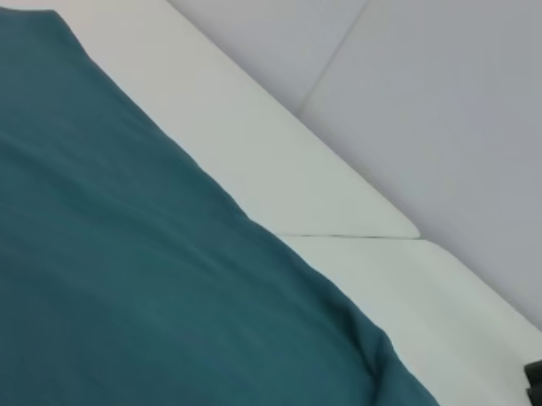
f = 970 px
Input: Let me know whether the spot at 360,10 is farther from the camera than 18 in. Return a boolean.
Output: true
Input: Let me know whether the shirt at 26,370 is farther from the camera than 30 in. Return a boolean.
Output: false
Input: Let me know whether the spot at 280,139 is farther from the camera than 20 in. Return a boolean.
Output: true
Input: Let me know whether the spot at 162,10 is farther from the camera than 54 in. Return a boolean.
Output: false
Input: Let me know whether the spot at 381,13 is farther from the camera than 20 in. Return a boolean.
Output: true
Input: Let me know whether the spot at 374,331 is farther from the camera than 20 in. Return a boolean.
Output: true
